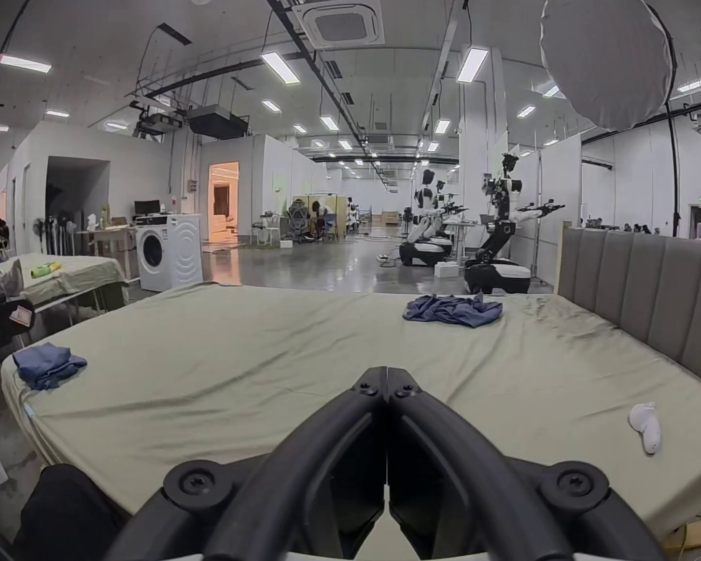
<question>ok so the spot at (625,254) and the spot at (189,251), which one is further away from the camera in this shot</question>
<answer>The spot at (189,251)</answer>
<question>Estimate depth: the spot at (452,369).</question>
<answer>About 0.59 metres</answer>
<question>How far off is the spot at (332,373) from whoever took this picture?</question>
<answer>About 0.61 metres</answer>
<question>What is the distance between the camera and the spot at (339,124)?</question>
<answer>About 7.64 metres</answer>
